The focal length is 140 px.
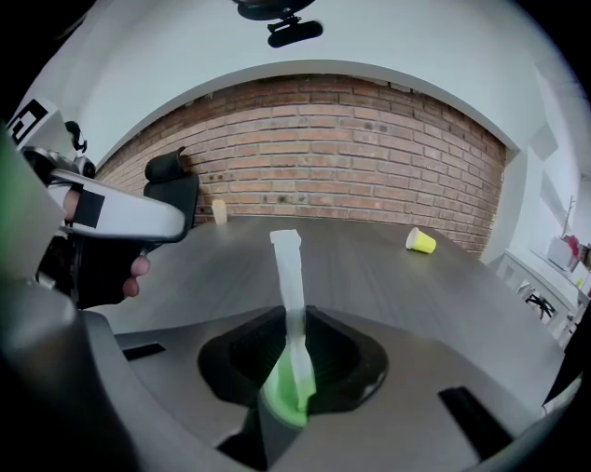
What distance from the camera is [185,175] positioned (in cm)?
57.3

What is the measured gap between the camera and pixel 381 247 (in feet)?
1.316

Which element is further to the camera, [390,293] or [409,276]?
[409,276]

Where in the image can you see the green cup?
[292, 384]

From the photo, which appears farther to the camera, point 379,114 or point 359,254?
point 379,114

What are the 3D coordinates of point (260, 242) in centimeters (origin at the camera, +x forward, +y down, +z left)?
(43.0, 2.0, 10.8)

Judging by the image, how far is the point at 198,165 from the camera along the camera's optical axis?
0.645 metres

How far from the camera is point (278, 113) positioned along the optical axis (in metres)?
0.506

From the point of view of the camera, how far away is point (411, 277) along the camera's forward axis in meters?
0.266

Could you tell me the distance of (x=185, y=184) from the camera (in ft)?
1.864

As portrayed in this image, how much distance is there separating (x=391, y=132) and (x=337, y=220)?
473mm

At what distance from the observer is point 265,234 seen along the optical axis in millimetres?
493

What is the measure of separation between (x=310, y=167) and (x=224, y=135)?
461mm

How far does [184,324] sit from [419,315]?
0.391 meters

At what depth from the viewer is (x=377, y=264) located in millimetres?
320

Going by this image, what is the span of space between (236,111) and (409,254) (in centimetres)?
91.6

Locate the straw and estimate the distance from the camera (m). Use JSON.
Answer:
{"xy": [288, 277], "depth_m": 0.104}

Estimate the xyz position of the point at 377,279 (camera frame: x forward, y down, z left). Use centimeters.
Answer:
(27.2, 9.4, -17.5)

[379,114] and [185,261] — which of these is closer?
[185,261]

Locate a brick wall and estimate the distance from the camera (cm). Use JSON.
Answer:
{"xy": [323, 156], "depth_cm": 55.8}
